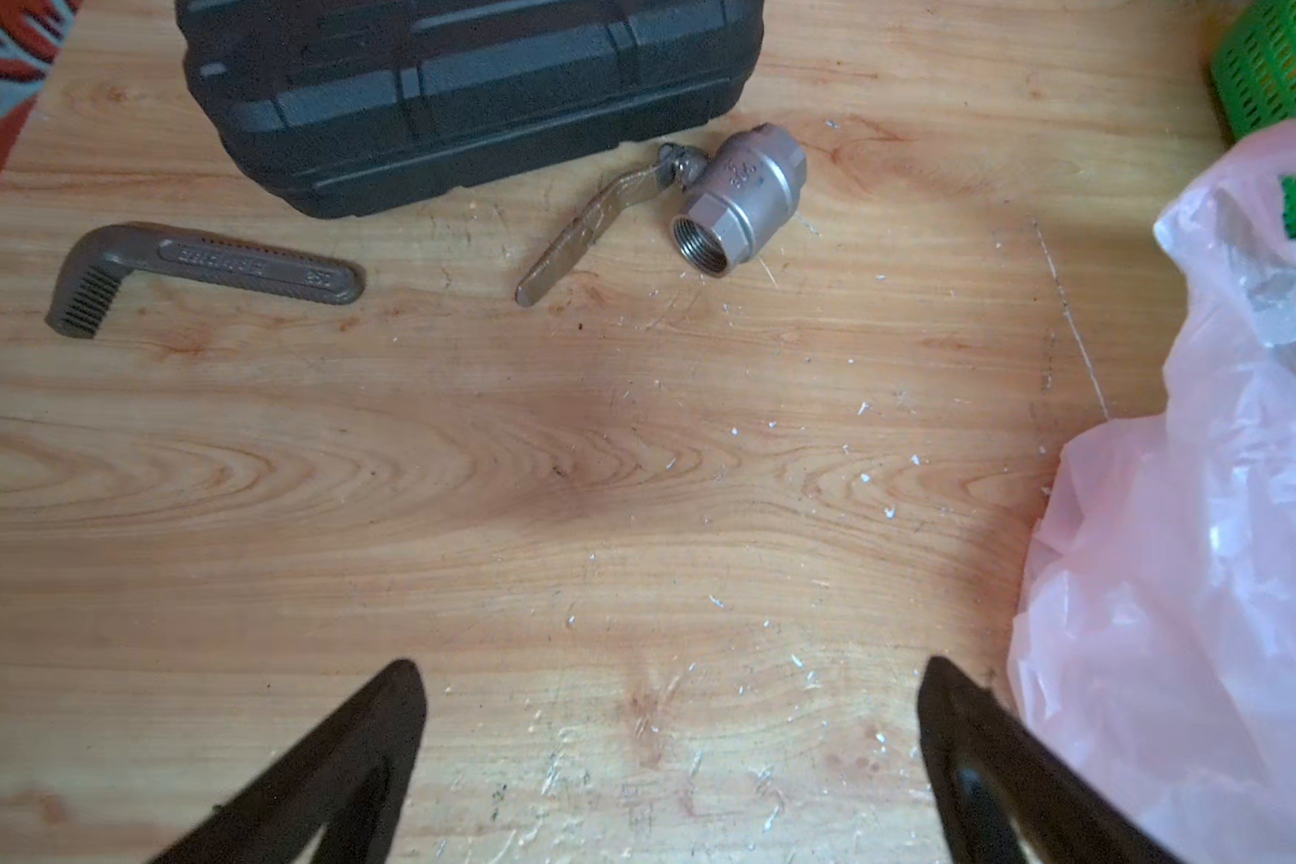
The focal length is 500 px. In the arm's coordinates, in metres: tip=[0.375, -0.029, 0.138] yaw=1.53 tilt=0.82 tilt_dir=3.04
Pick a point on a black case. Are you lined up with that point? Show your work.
Black case: pixel (466, 75)
Going straight down, the gripper lands at: (640, 637)
Gap right in the image ≈ -0.075 m
Gap up in the image ≈ 0.201 m
Image right, in the arm's axes = (cos(yaw), sin(yaw)) = (cos(1.53), sin(1.53)) = (0.041, 0.999)
Image up, in the arm's axes = (-sin(yaw), cos(yaw)) = (-0.999, 0.041)
Move = gap right · image right + gap up · image up = -0.075 · (0.041, 0.999) + 0.201 · (-0.999, 0.041) = (-0.204, -0.067) m
New position = tip + move = (0.375, -0.029) + (-0.204, -0.067) = (0.171, -0.096) m
Distance to move = √((-0.204)² + (-0.067)²) = 0.215 m
Lined up (within 0.02 m)? 0.215 ≥ 0.02, so no
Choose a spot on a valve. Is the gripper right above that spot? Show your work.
Valve: pixel (740, 195)
Going straight down, the gripper lands at: (640, 637)
Gap right in the image ≈ 0.040 m
Gap up in the image ≈ 0.172 m
Image right, in the arm's axes = (cos(yaw), sin(yaw)) = (cos(1.53), sin(1.53)) = (0.041, 0.999)
Image up, in the arm's axes = (-sin(yaw), cos(yaw)) = (-0.999, 0.041)
Move = gap right · image right + gap up · image up = 0.040 · (0.041, 0.999) + 0.172 · (-0.999, 0.041) = (-0.170, 0.047) m
New position = tip + move = (0.375, -0.029) + (-0.170, 0.047) = (0.205, 0.018) m
Distance to move = √((-0.170)² + 0.047²) = 0.176 m
Lined up (within 0.02 m)? 0.176 ≥ 0.02, so no
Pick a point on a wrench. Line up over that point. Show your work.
Wrench: pixel (201, 274)
Going straight down, the gripper lands at: (640, 637)
Gap right in the image ≈ -0.206 m
Gap up in the image ≈ 0.146 m
Image right, in the arm's axes = (cos(yaw), sin(yaw)) = (cos(1.53), sin(1.53)) = (0.041, 0.999)
Image up, in the arm's axes = (-sin(yaw), cos(yaw)) = (-0.999, 0.041)
Move = gap right · image right + gap up · image up = -0.206 · (0.041, 0.999) + 0.146 · (-0.999, 0.041) = (-0.154, -0.200) m
New position = tip + move = (0.375, -0.029) + (-0.154, -0.200) = (0.221, -0.229) m
Distance to move = √((-0.154)² + (-0.200)²) = 0.252 m
Lined up before moving (within 0.02 m)? 0.252 ≥ 0.02, so no
